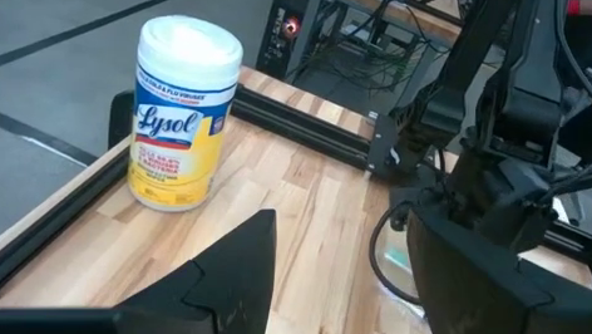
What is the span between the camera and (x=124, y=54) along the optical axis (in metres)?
2.38

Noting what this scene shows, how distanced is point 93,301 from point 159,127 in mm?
183

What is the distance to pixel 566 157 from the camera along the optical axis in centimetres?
216.0

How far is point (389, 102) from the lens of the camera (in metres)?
2.60

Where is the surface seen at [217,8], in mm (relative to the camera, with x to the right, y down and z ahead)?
(-648, -1316, 3345)

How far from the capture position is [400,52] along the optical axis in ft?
10.01

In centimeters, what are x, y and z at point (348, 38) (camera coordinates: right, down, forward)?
(36.3, -89.6, 279.2)

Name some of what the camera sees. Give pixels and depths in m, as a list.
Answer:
- yellow-and-white wipes canister (183, 114): 0.419 m

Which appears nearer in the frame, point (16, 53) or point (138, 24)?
point (16, 53)

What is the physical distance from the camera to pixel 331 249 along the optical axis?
544mm

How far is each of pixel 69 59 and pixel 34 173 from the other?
0.90 metres

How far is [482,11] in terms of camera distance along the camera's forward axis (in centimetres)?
52.6

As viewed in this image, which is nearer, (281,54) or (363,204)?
(363,204)

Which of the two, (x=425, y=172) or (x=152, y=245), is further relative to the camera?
(x=425, y=172)

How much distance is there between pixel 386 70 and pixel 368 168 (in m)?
2.46

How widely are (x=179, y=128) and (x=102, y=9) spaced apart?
9.149ft

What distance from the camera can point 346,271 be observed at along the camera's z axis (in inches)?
20.52

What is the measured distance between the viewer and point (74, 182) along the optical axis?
0.49m
